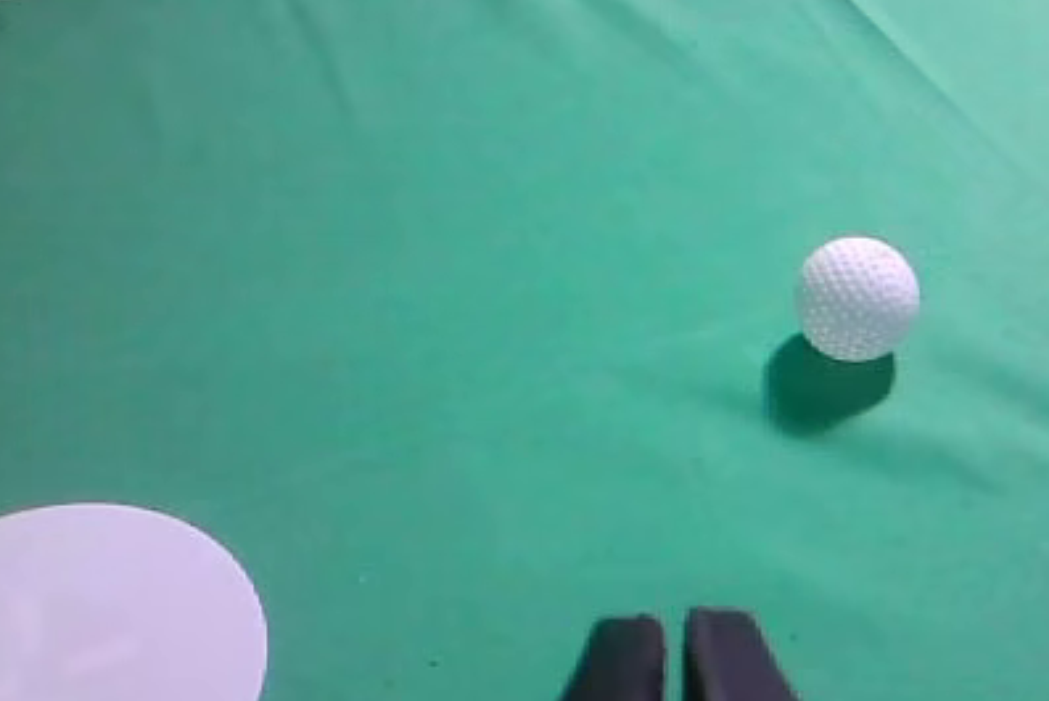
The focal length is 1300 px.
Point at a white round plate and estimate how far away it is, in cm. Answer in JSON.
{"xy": [35, 694], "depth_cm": 35.6}
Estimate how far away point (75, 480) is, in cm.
41.7
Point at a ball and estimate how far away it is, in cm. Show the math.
Pixel: (857, 294)
Edge pixels: (858, 236), (858, 361)
Apparent span = 361 − 236 = 125 px
Actual span ≈ 3.9 cm
Distance from the camera = focal length × actual span ÷ apparent span = 1300 × 3.9 ÷ 125 = 40.6 cm
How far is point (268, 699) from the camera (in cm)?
35.9
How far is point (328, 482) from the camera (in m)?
0.410
